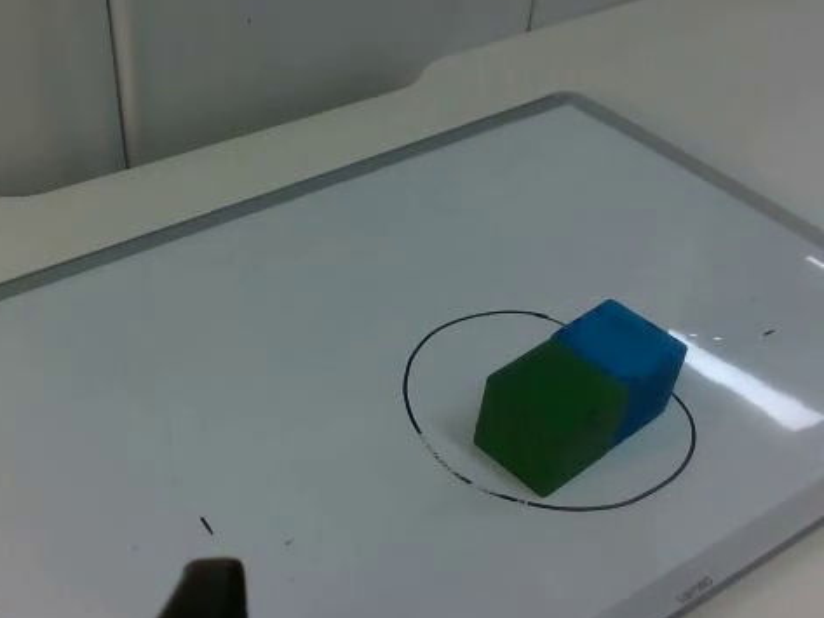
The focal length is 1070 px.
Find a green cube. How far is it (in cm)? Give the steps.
Location: (551, 411)
Opposite edges: (505, 468), (590, 362)
Span in the image = sqrt((590 - 505)**2 + (468 - 362)**2) = 136 px
Real span ~ 6.6 cm
Distance from the camera = focal length * real span / span in the image = 1070 * 6.6 / 136 = 51.9 cm
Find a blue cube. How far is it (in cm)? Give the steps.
Location: (612, 338)
Opposite edges: (595, 309), (660, 412)
Span in the image = sqrt((660 - 595)**2 + (412 - 309)**2) = 122 px
Real span ~ 6.3 cm
Distance from the camera = focal length * real span / span in the image = 1070 * 6.3 / 122 = 55.3 cm
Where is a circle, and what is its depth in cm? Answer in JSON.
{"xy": [472, 477], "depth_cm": 53.2}
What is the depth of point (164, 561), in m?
0.495
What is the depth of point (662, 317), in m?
0.630
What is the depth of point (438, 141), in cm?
79.3
